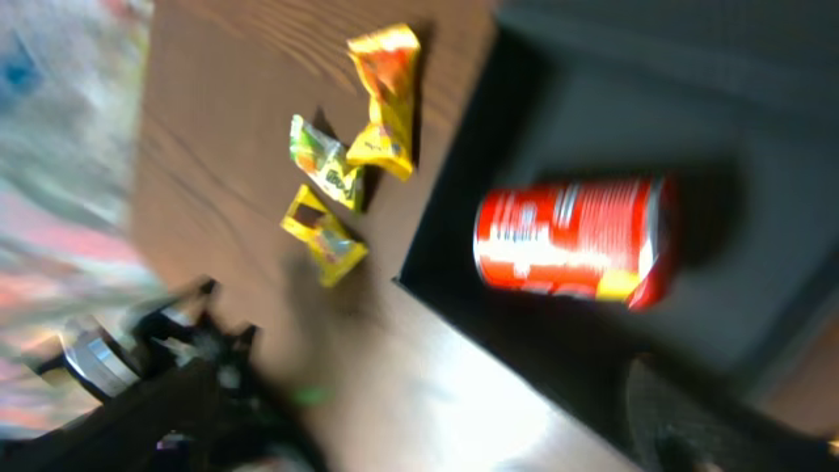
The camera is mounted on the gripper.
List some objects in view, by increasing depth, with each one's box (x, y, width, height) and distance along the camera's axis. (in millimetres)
- black box: [397, 0, 442, 446]; 207 mm
- red soda can: [473, 178, 202, 131]; 222 mm
- yellow candy wrapper: [347, 24, 74, 157]; 359 mm
- yellow candy wrapper: [281, 185, 86, 102]; 421 mm
- yellow candy wrapper: [290, 115, 73, 97]; 431 mm

